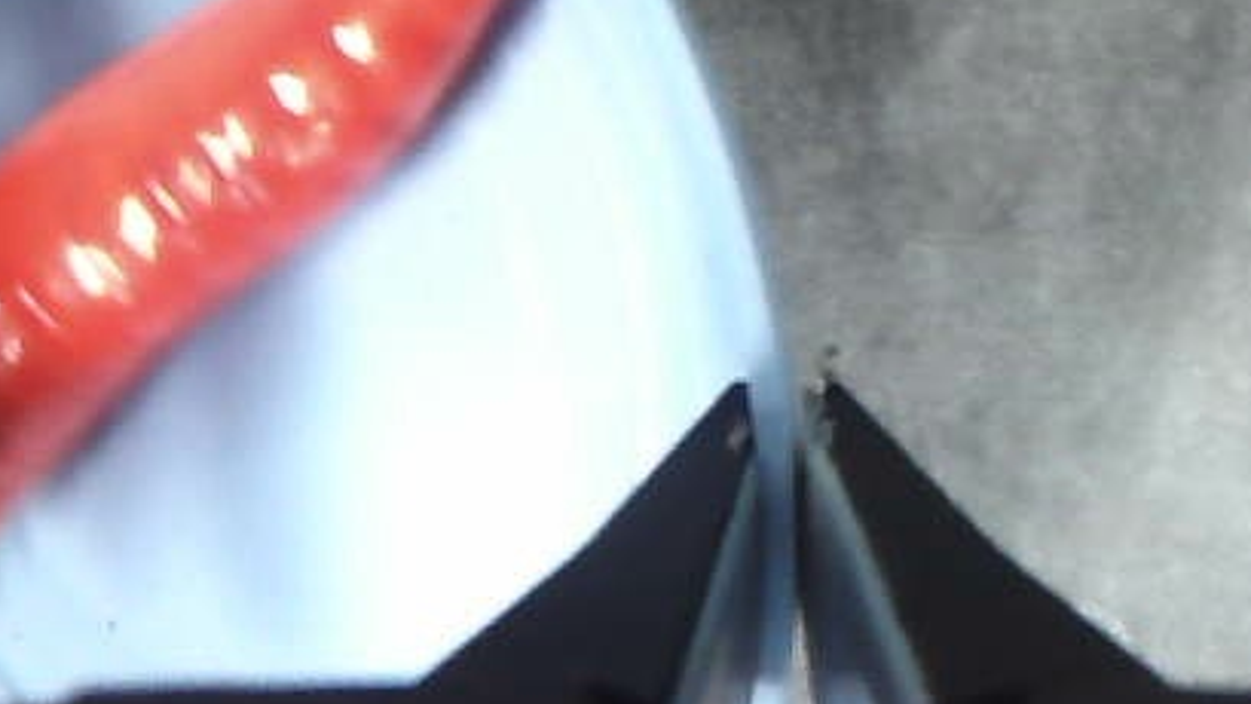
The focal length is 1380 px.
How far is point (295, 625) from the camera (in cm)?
17.4
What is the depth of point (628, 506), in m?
0.10
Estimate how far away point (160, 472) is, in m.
0.18
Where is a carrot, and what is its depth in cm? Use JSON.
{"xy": [212, 191], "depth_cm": 16.0}
